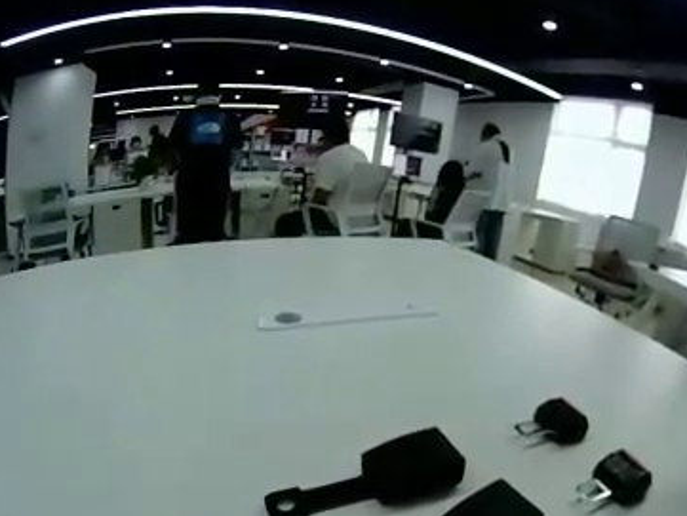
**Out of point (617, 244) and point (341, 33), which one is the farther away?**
point (341, 33)

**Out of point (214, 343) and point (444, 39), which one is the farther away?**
point (444, 39)

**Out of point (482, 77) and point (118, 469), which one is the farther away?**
point (482, 77)

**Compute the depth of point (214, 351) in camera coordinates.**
0.5 meters

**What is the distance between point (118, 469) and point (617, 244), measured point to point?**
3.4 meters

